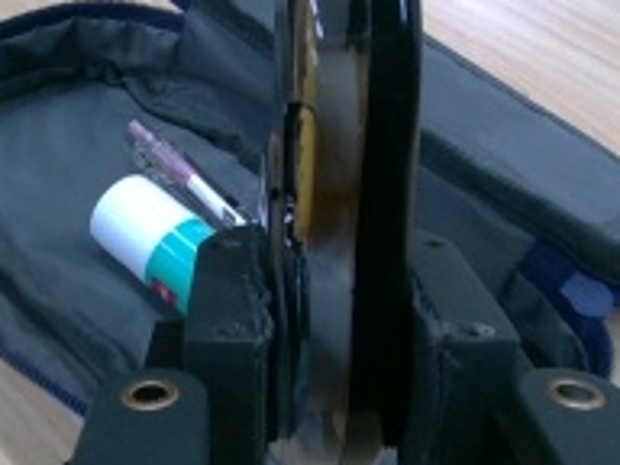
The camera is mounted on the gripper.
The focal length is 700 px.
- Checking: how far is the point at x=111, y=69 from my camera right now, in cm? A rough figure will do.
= 27
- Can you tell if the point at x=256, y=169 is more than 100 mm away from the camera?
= yes
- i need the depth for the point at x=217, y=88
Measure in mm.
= 258
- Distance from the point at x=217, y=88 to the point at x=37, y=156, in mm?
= 69
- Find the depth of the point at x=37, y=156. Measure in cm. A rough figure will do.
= 24
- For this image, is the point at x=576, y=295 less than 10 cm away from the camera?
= no
